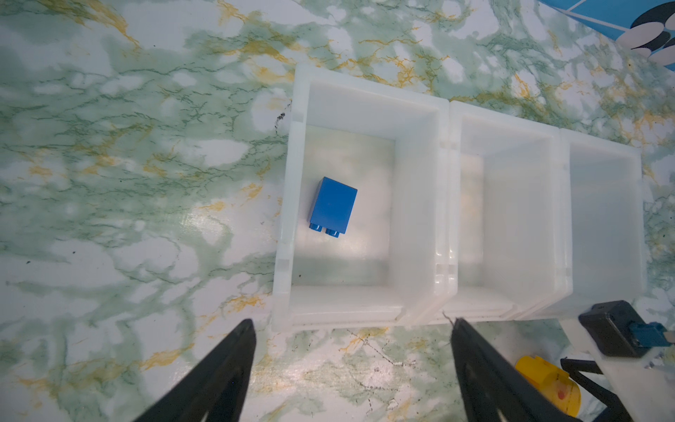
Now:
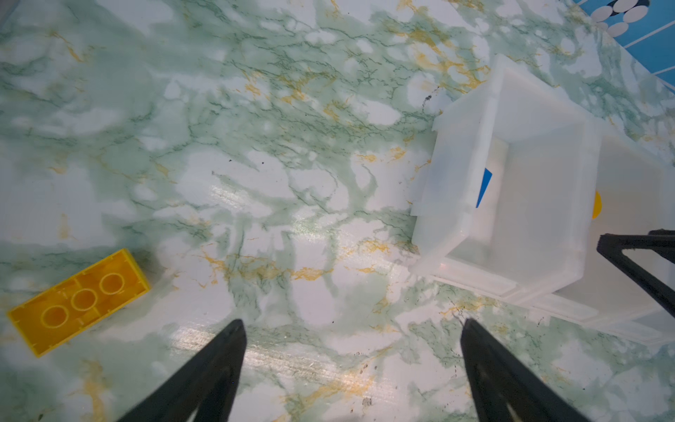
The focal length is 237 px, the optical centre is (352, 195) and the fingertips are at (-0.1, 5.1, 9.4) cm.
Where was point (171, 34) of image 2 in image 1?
out of view
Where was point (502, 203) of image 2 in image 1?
[394, 209]
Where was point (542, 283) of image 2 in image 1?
[422, 303]
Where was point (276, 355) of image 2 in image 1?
out of view
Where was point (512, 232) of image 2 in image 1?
[400, 244]
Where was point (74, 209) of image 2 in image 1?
out of view
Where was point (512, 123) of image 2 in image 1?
[367, 124]
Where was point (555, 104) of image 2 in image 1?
[390, 100]
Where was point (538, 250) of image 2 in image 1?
[415, 266]
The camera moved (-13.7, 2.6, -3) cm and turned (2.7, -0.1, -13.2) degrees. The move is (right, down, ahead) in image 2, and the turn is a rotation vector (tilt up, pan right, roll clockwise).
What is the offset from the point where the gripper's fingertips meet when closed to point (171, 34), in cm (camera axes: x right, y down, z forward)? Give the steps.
In image 1: out of view, so can't triangulate
Estimated depth: about 19.4 cm
Right of the camera: about -15.0 cm
Down from the camera: about -12.3 cm
Offset = (right, down, depth) - fingertips = (-15.0, -12.3, 19.4) - (-0.1, 5.1, 9.4) = (-14.9, -17.4, 10.0) cm
Between the fingers? no
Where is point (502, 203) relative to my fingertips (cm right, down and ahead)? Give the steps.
In image 1: (394, 209)
Lens distortion: small
With the camera's turn undone = (394, 209) rotated by (-2.7, 0.1, 13.2) degrees = (389, 229)
Disparity in x = 389 - 502 = -113 px
Pixels from centre = 389 - 352 = 37 px
Depth = (focal length * move right - pixels from centre * move ahead) / disparity = (237 * (-13.7) - 37 * (-3)) / (-113) = (-3246.9 - (-111)) / (-113) = -3135.9 / (-113) = 27.8 cm
Right of the camera = (x - centre x) * depth / focal length = (502 - 352) * 27.8 / 237 = 17.6 cm
Down from the camera = (y - centre y) * depth / focal length = (203 - 195) * 27.8 / 237 = 0.9 cm
Offset = (right, down, depth) - fingertips = (17.6, 0.9, 27.8) - (-0.1, 5.1, 9.4) = (17.7, -4.2, 18.4) cm
Between the fingers? no
